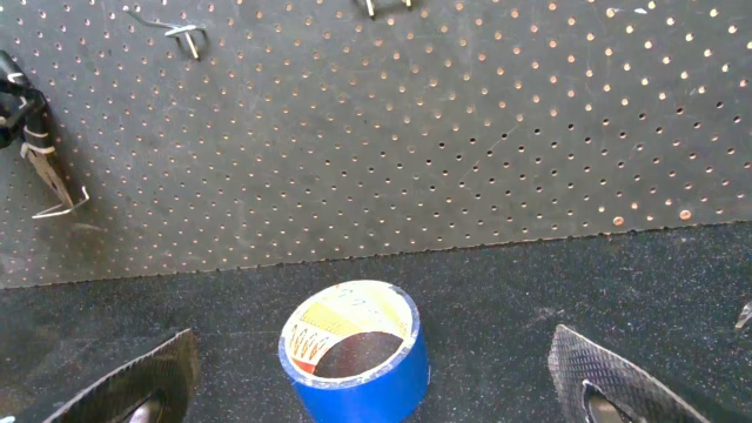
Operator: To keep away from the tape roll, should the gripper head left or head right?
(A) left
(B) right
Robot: B
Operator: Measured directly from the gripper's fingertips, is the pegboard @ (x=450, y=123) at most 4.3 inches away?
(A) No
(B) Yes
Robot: A
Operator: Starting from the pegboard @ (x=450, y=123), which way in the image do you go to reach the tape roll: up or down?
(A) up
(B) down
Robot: B
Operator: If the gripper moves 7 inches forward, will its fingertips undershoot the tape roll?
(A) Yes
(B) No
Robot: B
